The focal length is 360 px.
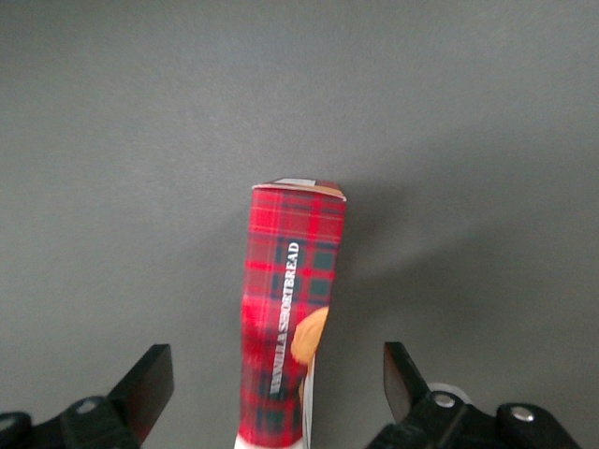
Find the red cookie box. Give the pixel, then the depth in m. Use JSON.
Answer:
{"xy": [291, 323], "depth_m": 0.156}

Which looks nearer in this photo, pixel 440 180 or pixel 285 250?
pixel 285 250

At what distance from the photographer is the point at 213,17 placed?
0.783ft

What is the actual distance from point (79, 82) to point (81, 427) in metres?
0.236

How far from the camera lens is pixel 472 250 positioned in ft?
0.847

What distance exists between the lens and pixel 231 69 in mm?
243

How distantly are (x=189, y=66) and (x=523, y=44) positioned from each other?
0.221 metres

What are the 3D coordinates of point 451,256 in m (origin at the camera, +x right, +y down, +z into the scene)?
(0.107, 0.020, 0.259)

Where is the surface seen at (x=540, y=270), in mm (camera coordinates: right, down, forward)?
(171, 30, 259)

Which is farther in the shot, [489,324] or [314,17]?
[489,324]

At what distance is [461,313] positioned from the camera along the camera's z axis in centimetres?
26.6

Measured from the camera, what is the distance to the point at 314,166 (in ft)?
0.827

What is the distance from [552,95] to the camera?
0.240 meters

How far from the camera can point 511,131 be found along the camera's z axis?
0.802 ft

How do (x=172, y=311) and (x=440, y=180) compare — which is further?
(x=172, y=311)

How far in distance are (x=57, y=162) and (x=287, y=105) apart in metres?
0.168

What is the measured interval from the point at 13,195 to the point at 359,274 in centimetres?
25.7

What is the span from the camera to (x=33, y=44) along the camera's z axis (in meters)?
0.245
